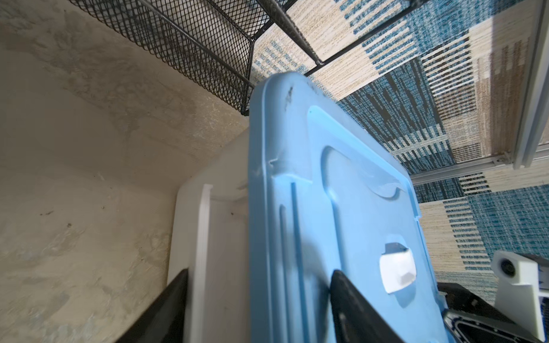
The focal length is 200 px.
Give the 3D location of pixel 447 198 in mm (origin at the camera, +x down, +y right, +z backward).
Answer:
(87, 601, -740)

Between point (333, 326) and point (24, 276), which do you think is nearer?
point (333, 326)

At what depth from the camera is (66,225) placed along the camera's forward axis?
0.157 meters

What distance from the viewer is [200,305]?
0.284ft

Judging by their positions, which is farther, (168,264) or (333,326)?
(168,264)

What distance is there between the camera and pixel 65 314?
14.6 cm

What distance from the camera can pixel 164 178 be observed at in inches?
8.85

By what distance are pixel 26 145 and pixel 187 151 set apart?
5.40 inches

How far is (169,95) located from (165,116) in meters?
0.031

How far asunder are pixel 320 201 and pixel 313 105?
60 mm

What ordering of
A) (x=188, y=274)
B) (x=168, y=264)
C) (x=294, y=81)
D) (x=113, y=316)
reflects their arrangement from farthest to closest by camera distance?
(x=168, y=264) → (x=113, y=316) → (x=294, y=81) → (x=188, y=274)

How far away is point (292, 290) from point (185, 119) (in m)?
0.249

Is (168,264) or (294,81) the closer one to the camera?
(294,81)

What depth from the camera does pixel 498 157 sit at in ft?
2.188

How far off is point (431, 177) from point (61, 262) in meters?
0.973

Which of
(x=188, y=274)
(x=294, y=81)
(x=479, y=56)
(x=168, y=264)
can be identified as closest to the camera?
(x=188, y=274)

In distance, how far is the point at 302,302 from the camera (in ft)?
0.273

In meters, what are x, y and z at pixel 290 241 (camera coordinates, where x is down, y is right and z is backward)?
(0.028, 0.006, -0.088)

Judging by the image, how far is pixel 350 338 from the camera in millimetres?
81

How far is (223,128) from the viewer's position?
31.0 centimetres

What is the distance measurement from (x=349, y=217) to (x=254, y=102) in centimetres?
9.3

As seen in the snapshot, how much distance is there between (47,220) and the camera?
0.150 m

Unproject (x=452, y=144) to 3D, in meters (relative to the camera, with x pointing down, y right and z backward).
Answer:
(-0.076, 0.517, -0.617)
